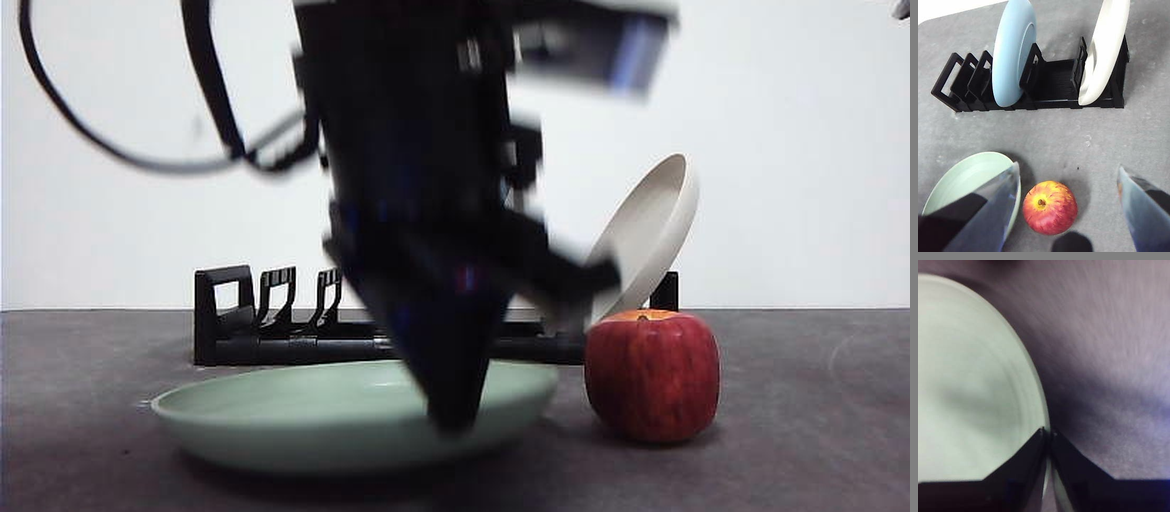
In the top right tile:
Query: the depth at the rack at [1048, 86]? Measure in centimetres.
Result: Estimated at 49.3 cm.
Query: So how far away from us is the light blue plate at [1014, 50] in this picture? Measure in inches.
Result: Approximately 13.9 in.
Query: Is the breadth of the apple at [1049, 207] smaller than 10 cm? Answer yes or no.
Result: yes
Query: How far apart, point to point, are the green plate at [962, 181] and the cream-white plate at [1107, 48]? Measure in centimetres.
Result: Roughly 36.2 cm.
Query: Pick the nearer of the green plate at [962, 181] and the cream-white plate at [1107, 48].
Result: Looks like the cream-white plate.
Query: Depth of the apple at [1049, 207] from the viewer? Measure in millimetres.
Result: Somewhere near 307 mm.
